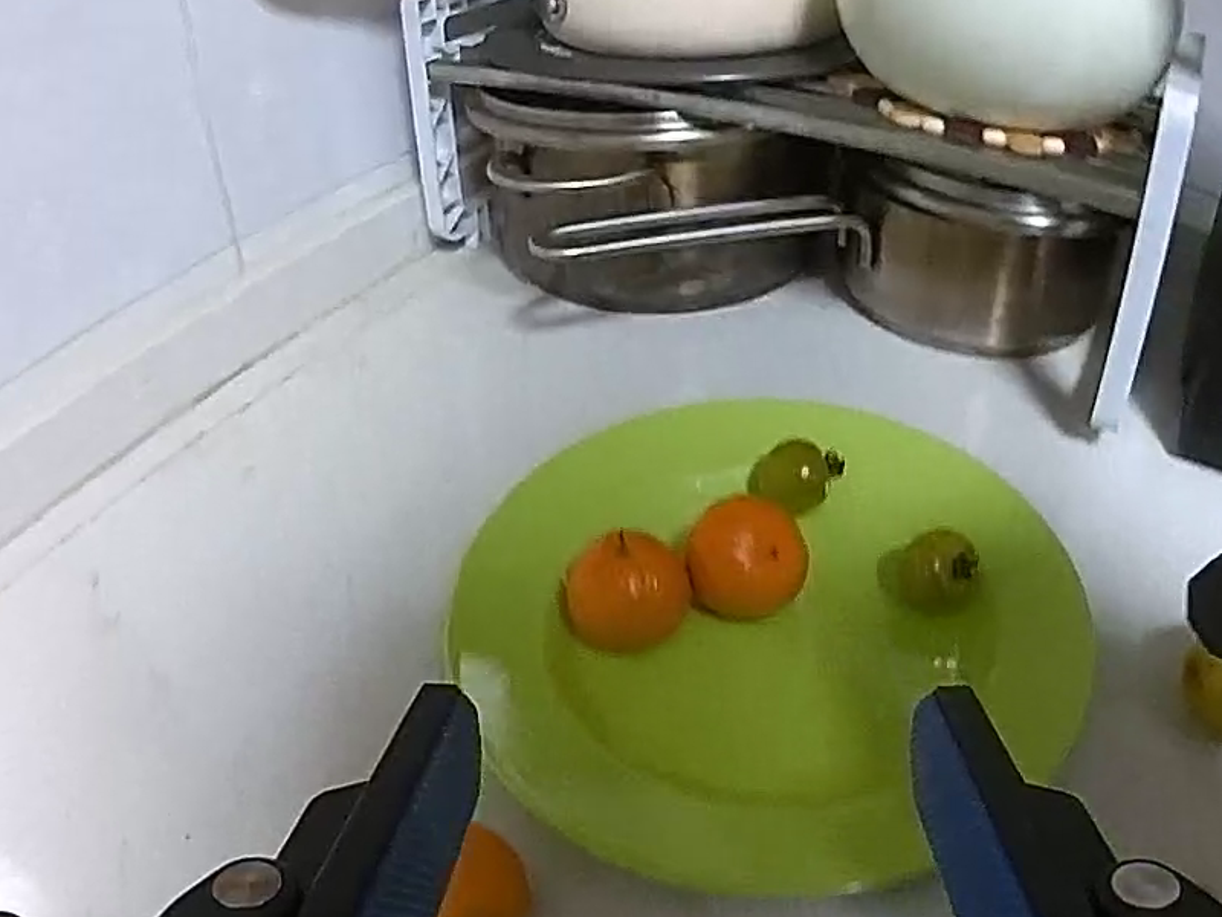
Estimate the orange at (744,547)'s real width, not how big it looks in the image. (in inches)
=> ~1.6 inches
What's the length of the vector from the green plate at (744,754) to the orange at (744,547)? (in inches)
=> ~2.7 inches
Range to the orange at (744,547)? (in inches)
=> ~12.3 inches
